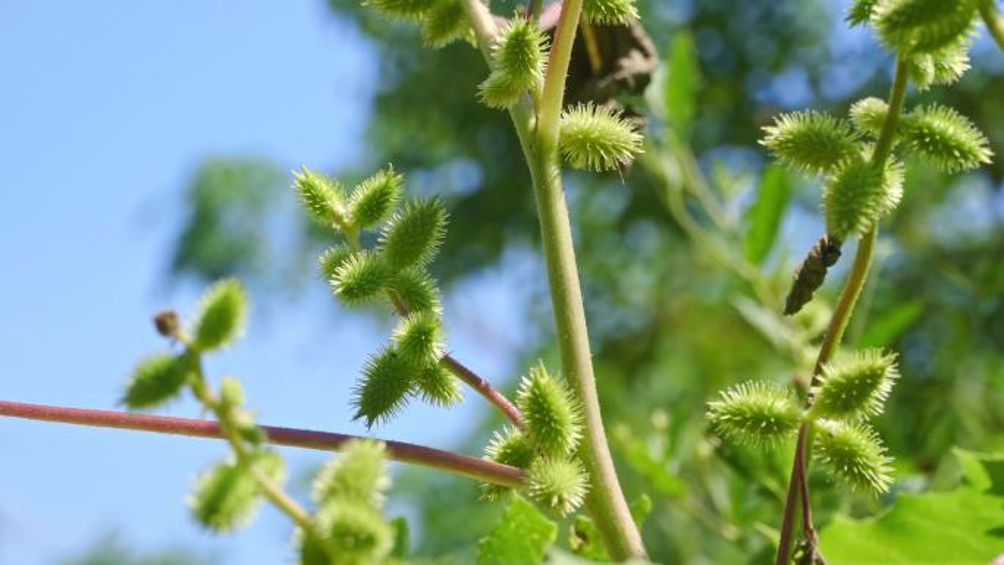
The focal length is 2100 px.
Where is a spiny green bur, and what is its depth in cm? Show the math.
Pixel: (220, 316)
Edge pixels: (203, 351), (237, 281)
Size in pixels = sqrt((237 - 203)^2 + (351 - 281)^2) = 78 px
Real size ≈ 1.7 cm
Depth = focal length * real size / size in pixels = 2100 * 1.7 / 78 = 45.8 cm
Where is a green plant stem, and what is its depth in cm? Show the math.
Pixel: (248, 460)
Edge pixels: (191, 377), (332, 558)
Size in pixels = sqrt((332 - 191)^2 + (558 - 377)^2) = 229 px
Real size ≈ 4.9 cm
Depth = focal length * real size / size in pixels = 2100 * 4.9 / 229 = 44.9 cm
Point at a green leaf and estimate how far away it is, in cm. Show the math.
Pixel: (681, 84)
Edge pixels: (681, 140), (683, 31)
Size in pixels = sqrt((683 - 681)^2 + (140 - 31)^2) = 109 px
Real size ≈ 5.3 cm
Depth = focal length * real size / size in pixels = 2100 * 5.3 / 109 = 102.1 cm
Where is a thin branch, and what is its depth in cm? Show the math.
Pixel: (470, 376)
Edge pixels: (388, 295), (523, 426)
Size in pixels = sqrt((523 - 388)^2 + (426 - 295)^2) = 188 px
Real size ≈ 4.9 cm
Depth = focal length * real size / size in pixels = 2100 * 4.9 / 188 = 54.7 cm
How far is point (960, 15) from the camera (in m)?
0.481
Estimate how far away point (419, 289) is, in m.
0.552
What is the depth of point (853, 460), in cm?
52.6
